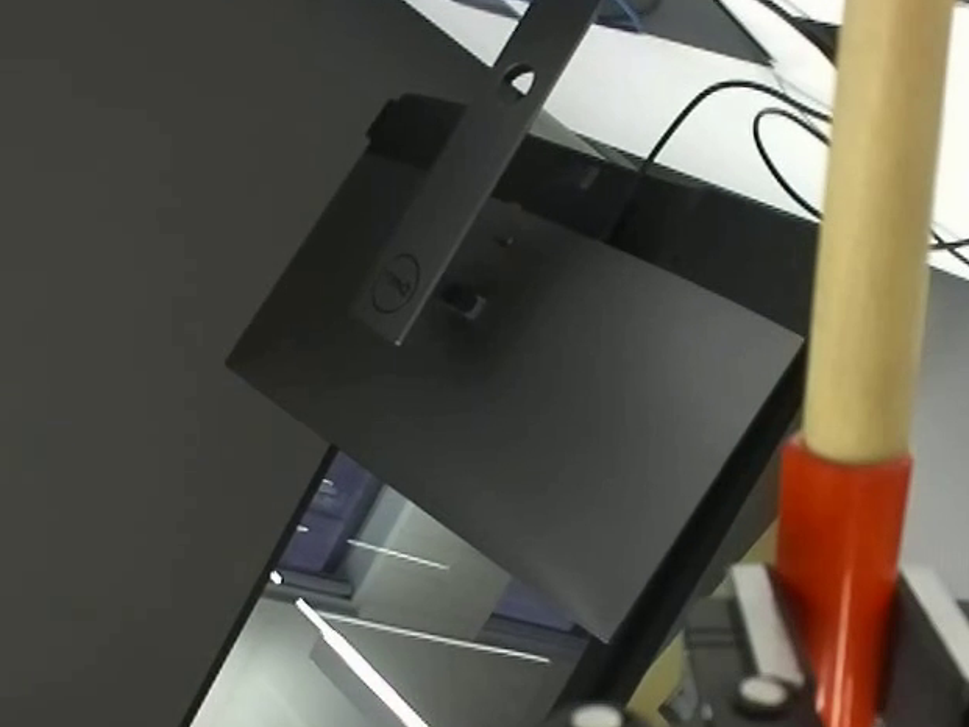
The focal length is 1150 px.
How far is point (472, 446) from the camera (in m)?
1.040
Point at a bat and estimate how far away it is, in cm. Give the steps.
Location: (883, 226)
Opposite edges: (808, 342), (919, 354)
Span in pixels = √((919 - 808)² + (354 - 342)²) = 112 px
Physical span ≈ 1.5 cm
Distance from the camera = focal length · physical span / span in pixels = 1150 · 1.5 / 112 = 15.4 cm
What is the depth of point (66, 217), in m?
1.588
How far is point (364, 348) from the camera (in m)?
1.162
